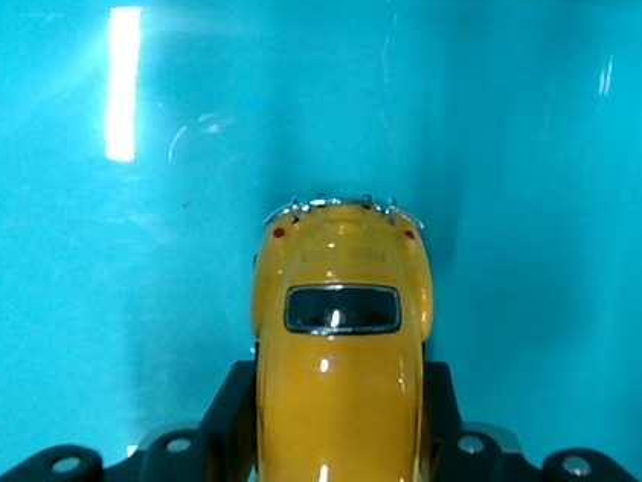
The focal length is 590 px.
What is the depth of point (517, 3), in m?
0.172
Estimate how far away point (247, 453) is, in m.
0.143
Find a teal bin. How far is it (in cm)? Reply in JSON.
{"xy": [560, 23], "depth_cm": 17.6}
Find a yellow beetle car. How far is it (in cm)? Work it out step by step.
Pixel: (343, 285)
Edge pixels: (258, 363), (422, 364)
Size in pixels = √((422 - 258)² + (364 - 363)²) = 164 px
True size ≈ 3.9 cm
Distance = focal length · true size / size in pixels = 590 · 3.9 / 164 = 14.0 cm
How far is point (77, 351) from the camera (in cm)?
16.4
